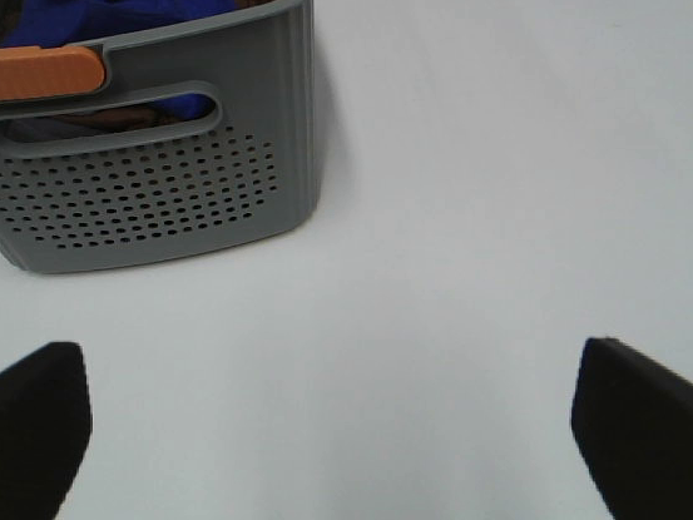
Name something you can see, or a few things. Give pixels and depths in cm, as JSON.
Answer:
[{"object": "grey perforated basket", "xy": [147, 188], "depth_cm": 37.5}, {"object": "orange handle grip", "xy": [15, 74], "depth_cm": 28.4}]

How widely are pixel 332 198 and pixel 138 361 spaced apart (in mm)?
186

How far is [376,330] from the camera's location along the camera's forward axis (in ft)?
1.35

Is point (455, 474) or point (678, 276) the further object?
point (678, 276)

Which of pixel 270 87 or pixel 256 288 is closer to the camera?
pixel 270 87

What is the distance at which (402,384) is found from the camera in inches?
15.37

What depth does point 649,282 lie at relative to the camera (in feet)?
1.42

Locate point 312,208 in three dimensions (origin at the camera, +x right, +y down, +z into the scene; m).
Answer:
(-0.026, -0.039, 0.470)

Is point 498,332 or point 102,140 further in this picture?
point 498,332

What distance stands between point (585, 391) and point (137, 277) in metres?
0.37

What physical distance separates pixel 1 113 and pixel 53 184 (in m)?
0.06

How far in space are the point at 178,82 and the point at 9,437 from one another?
25.4cm

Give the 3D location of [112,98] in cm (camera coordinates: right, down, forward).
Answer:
(-11.9, -8.2, 30.9)

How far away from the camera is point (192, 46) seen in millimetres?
300

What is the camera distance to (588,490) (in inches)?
13.91

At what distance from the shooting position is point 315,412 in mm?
380

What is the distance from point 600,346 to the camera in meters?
0.12

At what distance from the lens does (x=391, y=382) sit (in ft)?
1.28
